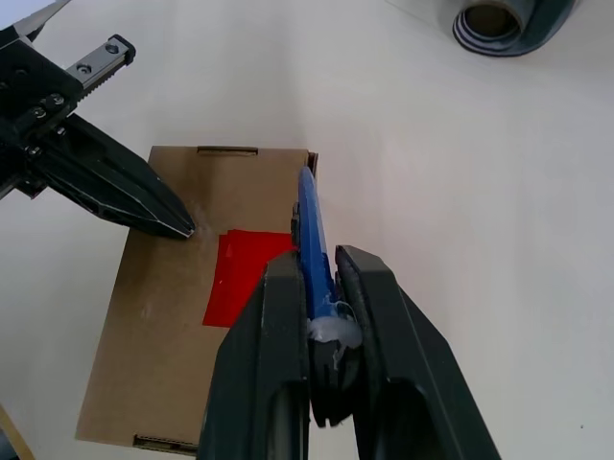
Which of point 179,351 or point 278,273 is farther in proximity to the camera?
point 179,351

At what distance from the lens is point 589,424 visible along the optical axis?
0.188 metres

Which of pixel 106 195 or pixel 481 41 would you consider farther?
pixel 481 41

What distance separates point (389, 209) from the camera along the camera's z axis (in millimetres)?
244

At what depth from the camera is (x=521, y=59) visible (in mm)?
273

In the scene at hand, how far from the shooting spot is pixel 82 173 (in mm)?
155

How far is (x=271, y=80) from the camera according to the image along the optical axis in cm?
29.4

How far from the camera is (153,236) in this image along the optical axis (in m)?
0.174

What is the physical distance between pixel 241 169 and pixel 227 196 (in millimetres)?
15

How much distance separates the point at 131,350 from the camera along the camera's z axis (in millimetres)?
151

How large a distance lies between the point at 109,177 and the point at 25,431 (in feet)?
0.591

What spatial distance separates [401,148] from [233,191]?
134mm

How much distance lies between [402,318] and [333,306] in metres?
0.013

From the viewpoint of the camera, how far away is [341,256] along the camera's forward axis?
0.292 feet

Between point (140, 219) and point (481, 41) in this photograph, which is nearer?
point (140, 219)

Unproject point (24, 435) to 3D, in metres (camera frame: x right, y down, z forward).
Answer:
(-0.166, 0.124, 0.224)

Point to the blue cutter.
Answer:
(311, 238)

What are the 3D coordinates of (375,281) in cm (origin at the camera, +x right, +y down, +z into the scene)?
(1.4, 1.0, 7.4)
